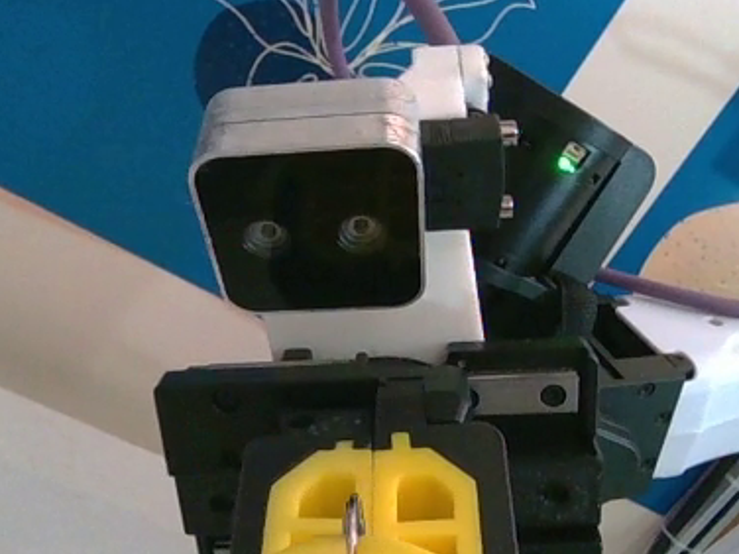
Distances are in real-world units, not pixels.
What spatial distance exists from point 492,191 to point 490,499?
0.058 m

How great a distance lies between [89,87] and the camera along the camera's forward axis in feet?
1.945

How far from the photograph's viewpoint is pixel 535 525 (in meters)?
0.182

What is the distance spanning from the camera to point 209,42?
1.933 feet

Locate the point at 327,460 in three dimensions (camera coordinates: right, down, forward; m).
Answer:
(-0.008, 0.035, 0.148)

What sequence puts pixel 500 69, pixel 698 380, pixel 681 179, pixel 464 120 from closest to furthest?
pixel 464 120
pixel 500 69
pixel 698 380
pixel 681 179

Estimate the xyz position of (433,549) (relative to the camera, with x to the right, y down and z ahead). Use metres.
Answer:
(0.011, 0.048, 0.136)

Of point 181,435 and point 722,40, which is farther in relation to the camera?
point 722,40

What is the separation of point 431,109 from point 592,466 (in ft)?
0.295

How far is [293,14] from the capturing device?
0.588 meters

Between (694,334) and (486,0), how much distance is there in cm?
37.7

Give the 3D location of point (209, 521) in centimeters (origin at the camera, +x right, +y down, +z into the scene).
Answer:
(-3.8, 5.9, 18.3)

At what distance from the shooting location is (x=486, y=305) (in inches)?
10.52

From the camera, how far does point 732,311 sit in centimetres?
32.6

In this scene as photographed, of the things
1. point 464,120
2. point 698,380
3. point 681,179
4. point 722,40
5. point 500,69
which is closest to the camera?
point 464,120

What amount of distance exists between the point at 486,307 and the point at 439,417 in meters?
0.116

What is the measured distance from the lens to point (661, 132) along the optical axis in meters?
0.652

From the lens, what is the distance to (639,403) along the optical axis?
0.270 metres

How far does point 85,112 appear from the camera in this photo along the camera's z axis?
60.0 cm

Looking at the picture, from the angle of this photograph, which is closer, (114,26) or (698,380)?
(698,380)

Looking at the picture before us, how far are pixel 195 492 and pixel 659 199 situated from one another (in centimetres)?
58.5

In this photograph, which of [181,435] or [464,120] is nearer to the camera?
[464,120]

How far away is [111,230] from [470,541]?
1.846ft
